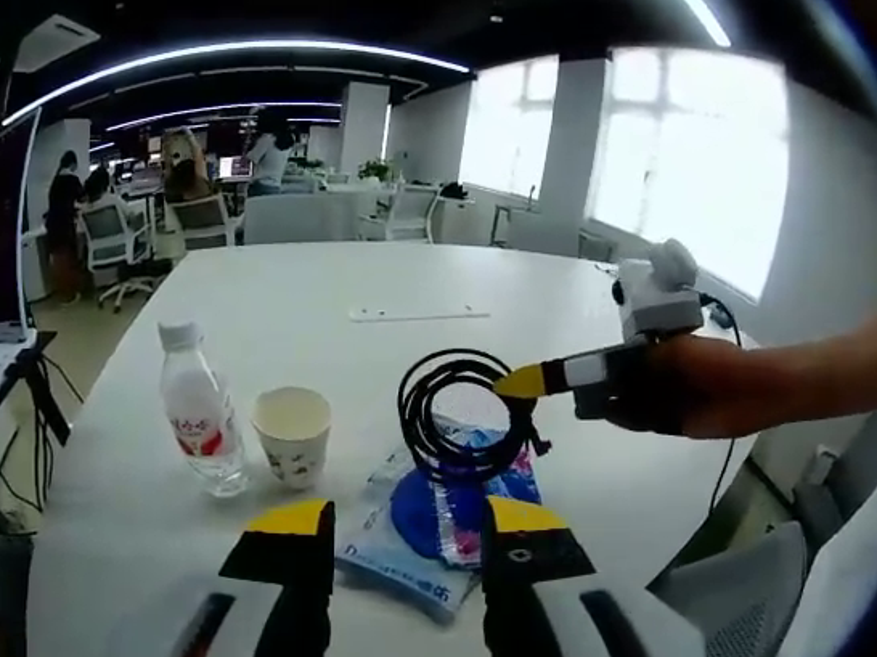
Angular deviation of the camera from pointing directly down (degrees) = 64
